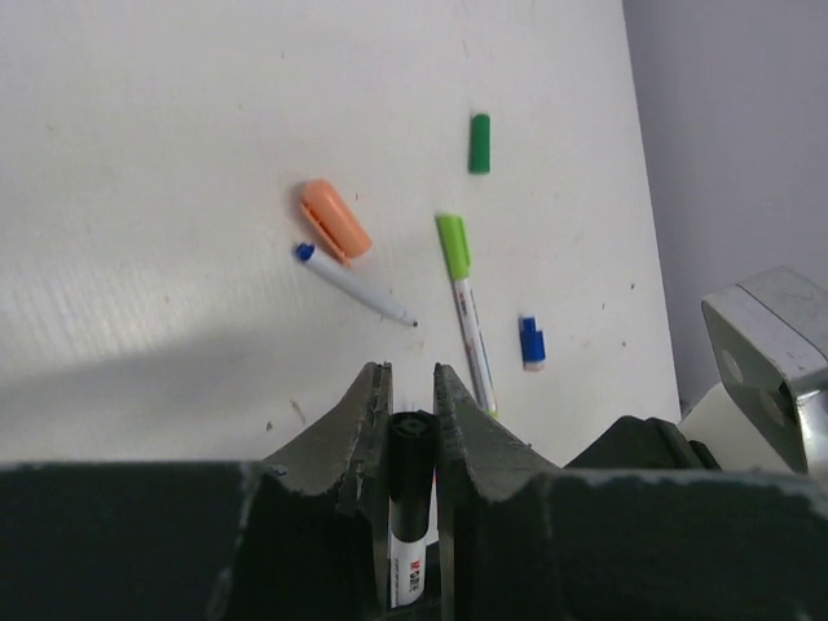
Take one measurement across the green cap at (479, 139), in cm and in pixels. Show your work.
Physical size ≈ 4.2 cm
Endpoints: (479, 113), (479, 174)
Size in pixels = 174 - 113 = 61 px
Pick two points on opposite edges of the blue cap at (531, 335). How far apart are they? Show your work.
Physical size ≈ 3.9 cm
Endpoints: (529, 316), (535, 369)
Size in pixels = √((535 - 529)² + (369 - 316)²) = 53 px
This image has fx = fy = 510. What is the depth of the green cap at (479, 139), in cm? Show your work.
Depth = focal length × physical size / size in pixels = 510 × 4.2 / 61 = 35.1 cm
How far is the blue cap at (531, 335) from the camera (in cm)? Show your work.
Depth = focal length × physical size / size in pixels = 510 × 3.9 / 53 = 37.5 cm
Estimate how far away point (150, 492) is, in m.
0.033
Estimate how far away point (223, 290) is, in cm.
22.3
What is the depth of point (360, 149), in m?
0.278
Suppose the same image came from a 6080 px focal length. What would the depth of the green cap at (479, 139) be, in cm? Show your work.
Depth = focal length × physical size / size in pixels = 6080 × 4.2 / 61 = 418.6 cm
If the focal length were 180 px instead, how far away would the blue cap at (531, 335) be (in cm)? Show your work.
Depth = focal length × physical size / size in pixels = 180 × 3.9 / 53 = 13.2 cm
